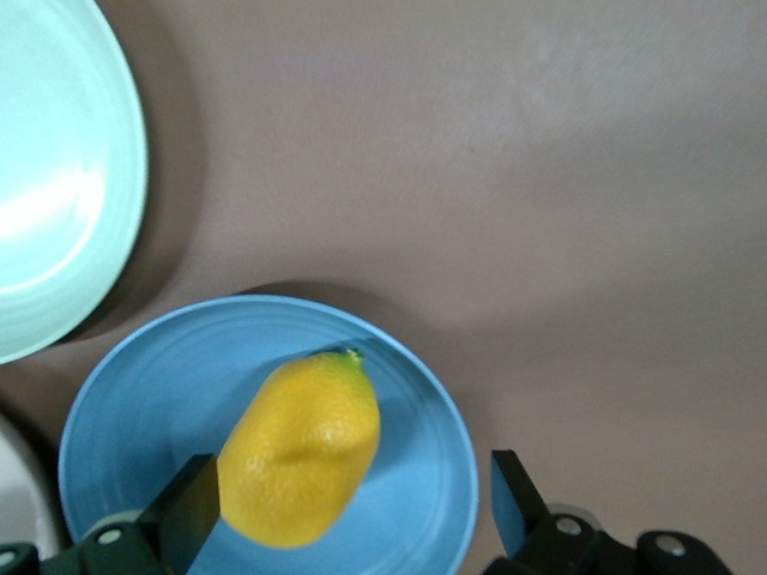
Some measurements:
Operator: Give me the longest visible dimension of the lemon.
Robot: It's 0.084 m long.
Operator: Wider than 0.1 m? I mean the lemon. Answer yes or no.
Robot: No
